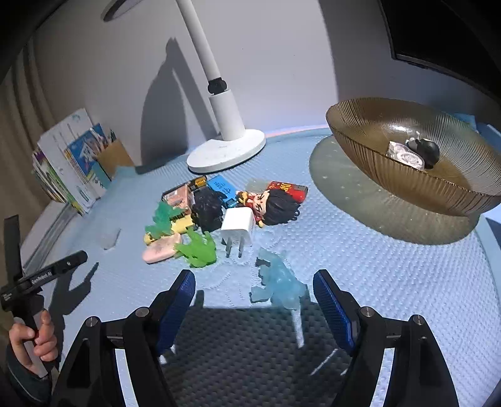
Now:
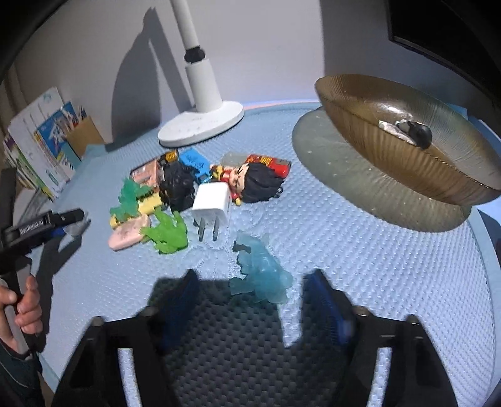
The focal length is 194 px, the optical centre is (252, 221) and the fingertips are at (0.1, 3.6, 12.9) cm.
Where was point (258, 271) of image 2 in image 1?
[275, 281]
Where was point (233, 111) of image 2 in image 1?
[255, 140]
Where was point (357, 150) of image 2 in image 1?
[366, 175]
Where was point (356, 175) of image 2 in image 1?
[366, 197]
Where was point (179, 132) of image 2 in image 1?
[207, 159]
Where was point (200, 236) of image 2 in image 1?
[227, 253]
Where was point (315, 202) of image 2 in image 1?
[328, 223]
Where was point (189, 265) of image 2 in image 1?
[217, 277]
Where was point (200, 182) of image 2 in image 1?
[227, 207]
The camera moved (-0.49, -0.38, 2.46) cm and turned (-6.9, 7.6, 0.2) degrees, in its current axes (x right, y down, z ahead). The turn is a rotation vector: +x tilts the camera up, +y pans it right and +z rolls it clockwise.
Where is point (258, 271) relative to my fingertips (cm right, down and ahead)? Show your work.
Match in image 1: (275, 281)
Lens distortion: too large to triangulate
Depth by eye ≈ 12.4 cm
Right of the camera = (x - centre x) * depth / focal length = (258 - 252) * 12.4 / 194 = 0.4 cm
Down from the camera = (y - centre y) * depth / focal length = (271 - 221) * 12.4 / 194 = 3.2 cm
Offset = (right, down, depth) - fingertips = (0.4, 3.2, 12.4) - (0.1, 3.6, 12.9) = (0.3, -0.4, -0.5) cm
Between the fingers? yes
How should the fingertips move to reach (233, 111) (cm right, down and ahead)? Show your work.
Match in image 1: (255, 140)
Lens distortion: too large to triangulate
Depth by eye ≈ 27.7 cm
Right of the camera ≈ -3.2 cm
Down from the camera ≈ -17.8 cm
Offset = (right, down, depth) - fingertips = (-3.2, -17.8, 27.7) - (0.1, 3.6, 12.9) = (-3.3, -21.4, 14.8) cm
Between the fingers? no
